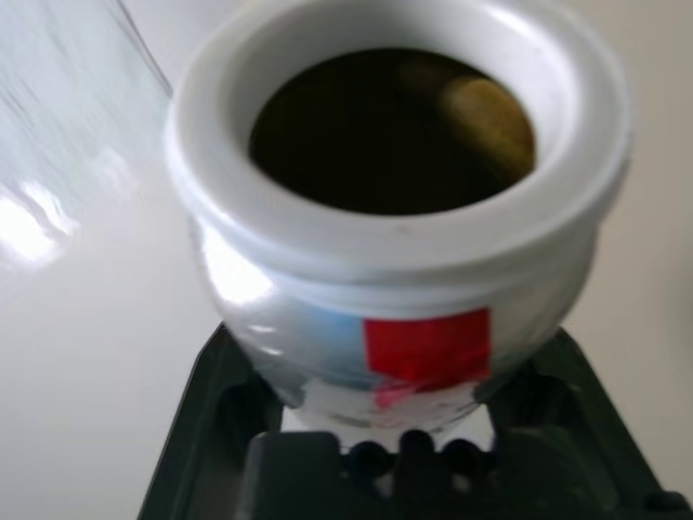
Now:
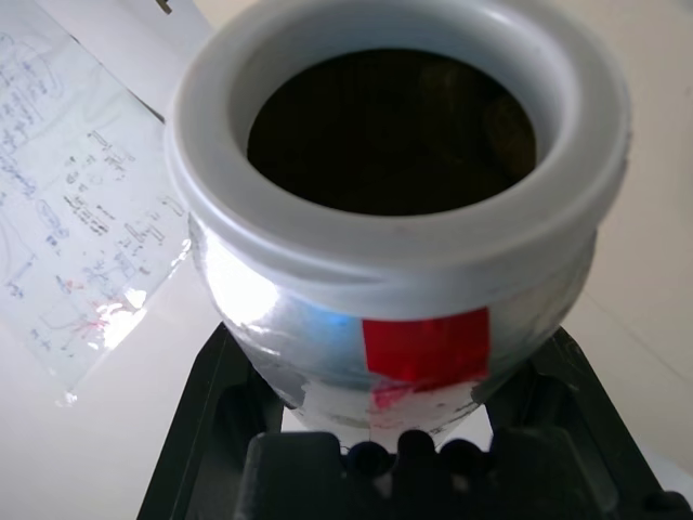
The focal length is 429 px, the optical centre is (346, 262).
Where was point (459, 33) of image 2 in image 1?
moved
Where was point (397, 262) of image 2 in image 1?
moved
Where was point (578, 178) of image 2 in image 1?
moved
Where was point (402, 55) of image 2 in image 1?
moved
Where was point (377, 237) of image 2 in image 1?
moved
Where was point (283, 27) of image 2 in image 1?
moved
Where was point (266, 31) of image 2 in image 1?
moved
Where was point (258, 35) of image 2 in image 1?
moved
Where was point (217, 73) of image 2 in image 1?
moved
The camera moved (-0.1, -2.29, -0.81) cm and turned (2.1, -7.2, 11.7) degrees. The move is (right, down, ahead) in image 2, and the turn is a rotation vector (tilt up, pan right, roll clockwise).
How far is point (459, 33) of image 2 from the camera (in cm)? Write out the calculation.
In image 1: it moved, so can't triangulate
Estimated depth: about 6.8 cm
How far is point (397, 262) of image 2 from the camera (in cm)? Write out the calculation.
In image 1: it moved, so can't triangulate
Estimated depth: about 4.6 cm
